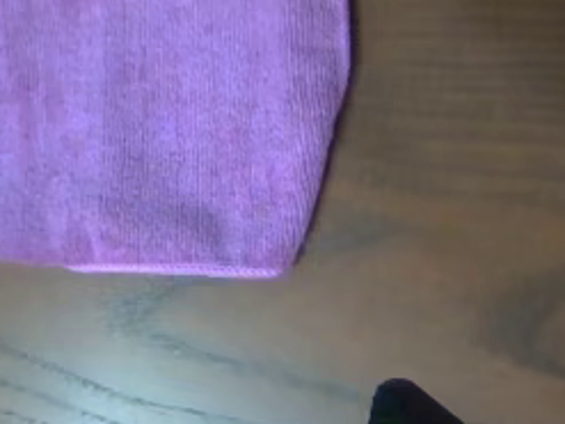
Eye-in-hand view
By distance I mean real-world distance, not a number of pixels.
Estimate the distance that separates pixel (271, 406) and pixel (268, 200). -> 7.7 centimeters
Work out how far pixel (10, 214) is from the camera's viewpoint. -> 30.0 centimeters
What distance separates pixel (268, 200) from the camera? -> 28.2 centimeters
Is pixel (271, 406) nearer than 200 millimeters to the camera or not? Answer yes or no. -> no
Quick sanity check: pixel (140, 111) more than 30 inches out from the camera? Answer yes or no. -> no
